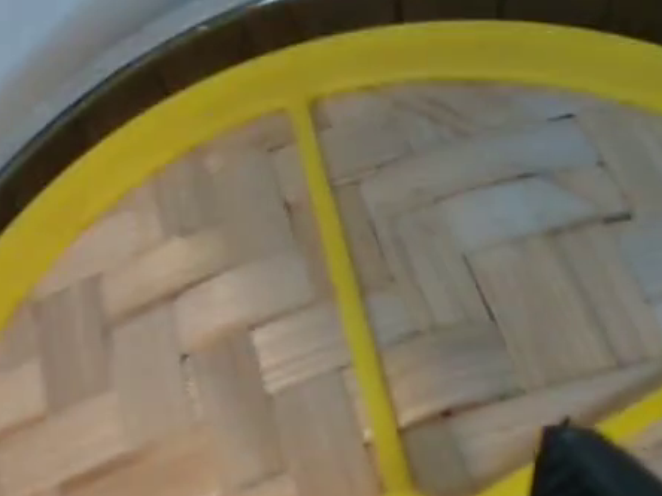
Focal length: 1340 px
Compute the depth of the point at 603,420 in camera coordinates. (in centimeters) Reply in plain English.
Answer: Somewhere near 21.5 cm.
Along the viewing direction, how far away is the point at 315,279 (centimeters)? Reply in plain English.
Answer: About 23.7 cm from the camera.
The point at 301,15 is less than 70 cm from camera, true?
Answer: Yes
Say the depth of the point at 549,33. (in centimeters) Reply in plain English.
Answer: Somewhere near 25.7 cm.
Estimate how far from the lens the point at 585,146 is. (in centimeters) Reply in plain English.
Answer: The camera is 24.2 cm from the point at 585,146.
From the camera's point of view, is the point at 306,323 more than 40 cm away?
Answer: No
how far away is the point at 488,63 from the camera in this shot
(in centimeters) Reply in plain English.
Answer: It's 25.7 cm away.
